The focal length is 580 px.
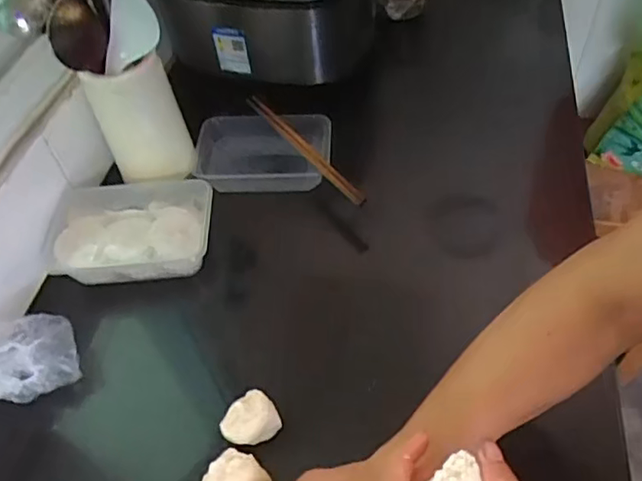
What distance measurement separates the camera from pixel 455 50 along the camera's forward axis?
112.8 cm

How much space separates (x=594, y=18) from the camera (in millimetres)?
1135

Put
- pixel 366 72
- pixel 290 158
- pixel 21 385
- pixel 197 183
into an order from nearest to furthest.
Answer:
pixel 21 385, pixel 197 183, pixel 290 158, pixel 366 72

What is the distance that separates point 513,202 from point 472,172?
0.13m

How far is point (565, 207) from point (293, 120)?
37.13 inches

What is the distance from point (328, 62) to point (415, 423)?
0.81 metres

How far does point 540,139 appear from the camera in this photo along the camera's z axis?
1329mm

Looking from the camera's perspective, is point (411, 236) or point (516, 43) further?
point (411, 236)

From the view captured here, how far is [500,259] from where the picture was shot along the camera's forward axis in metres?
1.54

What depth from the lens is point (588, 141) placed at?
1188 millimetres

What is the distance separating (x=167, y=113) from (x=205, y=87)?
0.606 ft

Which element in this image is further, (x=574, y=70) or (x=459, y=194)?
(x=459, y=194)

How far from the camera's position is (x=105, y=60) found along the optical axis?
0.58 m

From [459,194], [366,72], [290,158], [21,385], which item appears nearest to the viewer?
[21,385]

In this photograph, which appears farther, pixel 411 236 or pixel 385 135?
pixel 411 236

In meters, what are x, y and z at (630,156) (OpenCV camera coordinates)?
(0.583, -0.158, 1.064)

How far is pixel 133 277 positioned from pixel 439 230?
40.74 inches

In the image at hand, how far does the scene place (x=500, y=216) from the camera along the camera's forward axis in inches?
58.38

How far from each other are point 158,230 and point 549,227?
3.652 feet

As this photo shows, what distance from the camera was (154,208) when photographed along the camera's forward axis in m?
0.64

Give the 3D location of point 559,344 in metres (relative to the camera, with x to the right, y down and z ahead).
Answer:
(0.154, 0.068, 0.369)

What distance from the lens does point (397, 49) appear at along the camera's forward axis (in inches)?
41.71

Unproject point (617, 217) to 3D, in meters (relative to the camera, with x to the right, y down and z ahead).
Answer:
(0.580, -0.046, 1.110)
